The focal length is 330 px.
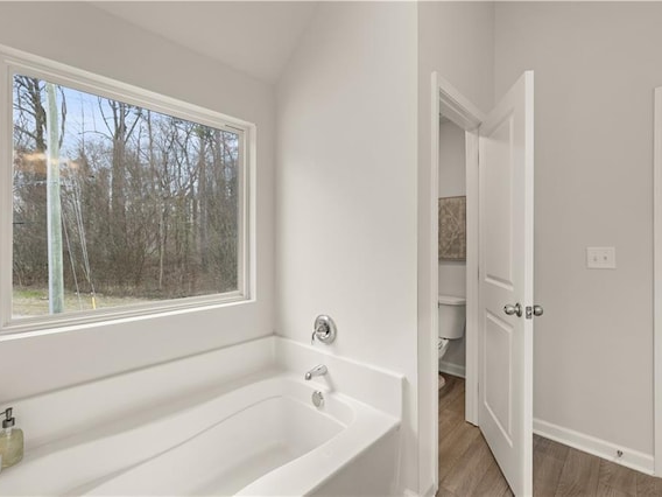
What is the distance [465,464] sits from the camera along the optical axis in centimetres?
178

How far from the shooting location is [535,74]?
2052 millimetres

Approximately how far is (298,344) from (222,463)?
660 millimetres

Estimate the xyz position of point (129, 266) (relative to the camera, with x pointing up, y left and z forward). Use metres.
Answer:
(-0.09, 0.97, 1.60)

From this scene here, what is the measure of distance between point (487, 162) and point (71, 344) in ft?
7.41

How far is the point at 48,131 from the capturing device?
54.3 inches

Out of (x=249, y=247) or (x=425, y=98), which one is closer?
(x=425, y=98)

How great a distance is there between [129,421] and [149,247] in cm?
78

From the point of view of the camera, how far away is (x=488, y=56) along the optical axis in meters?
2.14

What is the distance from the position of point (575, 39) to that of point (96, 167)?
2676mm

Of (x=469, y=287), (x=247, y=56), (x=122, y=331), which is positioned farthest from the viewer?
(x=469, y=287)

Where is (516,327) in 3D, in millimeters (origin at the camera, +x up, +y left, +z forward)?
(-368, -871, 1513)

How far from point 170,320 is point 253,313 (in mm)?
477

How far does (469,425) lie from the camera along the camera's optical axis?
2.15 m

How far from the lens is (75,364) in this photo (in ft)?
4.43

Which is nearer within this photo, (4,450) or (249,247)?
(4,450)

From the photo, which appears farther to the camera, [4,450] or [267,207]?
[267,207]

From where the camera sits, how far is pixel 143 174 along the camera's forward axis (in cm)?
165

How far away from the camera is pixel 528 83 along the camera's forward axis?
1390 mm

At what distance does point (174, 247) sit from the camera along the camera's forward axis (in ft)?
5.76

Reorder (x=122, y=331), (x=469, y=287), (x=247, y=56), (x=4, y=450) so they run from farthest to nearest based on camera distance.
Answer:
(x=469, y=287) > (x=247, y=56) > (x=122, y=331) > (x=4, y=450)

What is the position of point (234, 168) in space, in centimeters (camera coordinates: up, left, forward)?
(48, 58, 200)

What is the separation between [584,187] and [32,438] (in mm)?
2878
